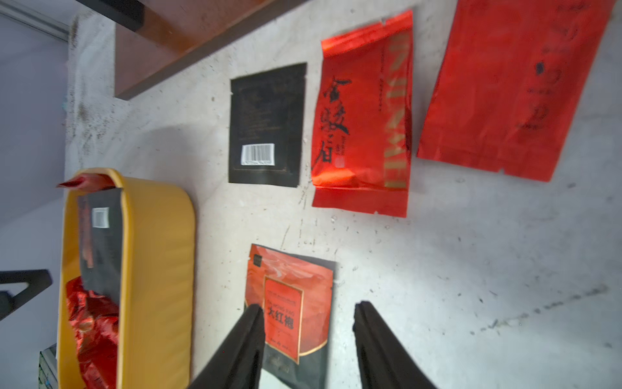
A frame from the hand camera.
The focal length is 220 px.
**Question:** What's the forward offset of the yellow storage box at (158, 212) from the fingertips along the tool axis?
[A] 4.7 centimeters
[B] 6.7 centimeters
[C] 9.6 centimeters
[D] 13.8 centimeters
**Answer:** C

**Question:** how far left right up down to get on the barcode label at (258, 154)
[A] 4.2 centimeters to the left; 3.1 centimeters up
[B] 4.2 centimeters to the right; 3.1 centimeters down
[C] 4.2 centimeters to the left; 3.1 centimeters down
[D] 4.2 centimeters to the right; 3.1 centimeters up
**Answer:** A

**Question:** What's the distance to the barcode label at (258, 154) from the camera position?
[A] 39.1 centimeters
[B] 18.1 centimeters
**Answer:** B

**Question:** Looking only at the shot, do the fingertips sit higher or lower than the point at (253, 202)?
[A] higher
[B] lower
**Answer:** B

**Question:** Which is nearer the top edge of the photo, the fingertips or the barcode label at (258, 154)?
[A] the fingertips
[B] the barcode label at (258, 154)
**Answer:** B

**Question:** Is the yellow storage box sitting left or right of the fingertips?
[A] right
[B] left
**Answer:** B

